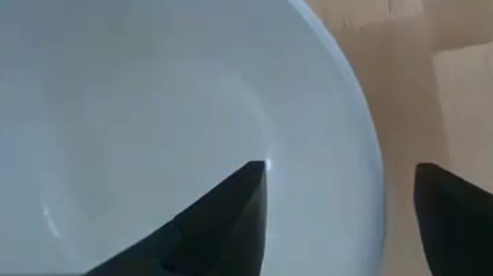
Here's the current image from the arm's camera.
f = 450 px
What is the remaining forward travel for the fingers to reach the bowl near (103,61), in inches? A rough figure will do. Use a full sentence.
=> Along where the gripper points, the separation between its tips and the bowl near (103,61) is 2 in.
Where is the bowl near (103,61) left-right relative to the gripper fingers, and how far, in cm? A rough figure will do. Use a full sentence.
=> The sideways correction needed to align the end effector with the bowl near (103,61) is 8 cm to the left.
